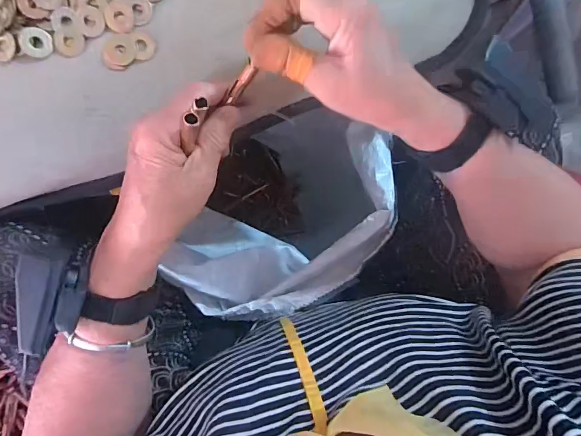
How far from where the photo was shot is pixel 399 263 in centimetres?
41.8

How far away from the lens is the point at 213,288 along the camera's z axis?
393 millimetres

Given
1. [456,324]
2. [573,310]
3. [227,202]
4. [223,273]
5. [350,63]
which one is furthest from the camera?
[227,202]

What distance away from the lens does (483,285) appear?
382mm

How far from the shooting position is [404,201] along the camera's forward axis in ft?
1.345

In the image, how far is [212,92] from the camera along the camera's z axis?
0.261 meters

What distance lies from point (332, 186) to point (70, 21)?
542mm

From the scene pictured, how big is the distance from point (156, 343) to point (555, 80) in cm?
45.0

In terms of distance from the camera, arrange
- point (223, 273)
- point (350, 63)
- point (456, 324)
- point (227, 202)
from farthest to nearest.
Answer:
point (227, 202) → point (223, 273) → point (456, 324) → point (350, 63)

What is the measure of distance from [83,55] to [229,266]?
0.757ft

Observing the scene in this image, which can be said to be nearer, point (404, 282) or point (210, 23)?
point (210, 23)

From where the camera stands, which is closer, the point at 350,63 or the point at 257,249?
the point at 350,63

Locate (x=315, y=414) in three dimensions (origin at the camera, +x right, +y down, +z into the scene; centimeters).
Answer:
(1.7, 13.3, 26.2)

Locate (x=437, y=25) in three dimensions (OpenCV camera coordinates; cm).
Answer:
(12.4, -16.2, 32.6)

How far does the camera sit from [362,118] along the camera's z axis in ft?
0.828

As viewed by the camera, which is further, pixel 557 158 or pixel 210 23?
pixel 557 158

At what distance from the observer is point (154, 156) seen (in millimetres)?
250

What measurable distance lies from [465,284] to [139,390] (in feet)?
1.053

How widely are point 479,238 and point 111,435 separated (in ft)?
1.168

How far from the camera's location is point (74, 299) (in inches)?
10.30

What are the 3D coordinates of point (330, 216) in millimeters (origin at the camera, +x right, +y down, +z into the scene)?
(81, -4, 778)

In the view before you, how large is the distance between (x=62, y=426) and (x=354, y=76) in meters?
0.333

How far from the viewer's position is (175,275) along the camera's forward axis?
36.8 cm
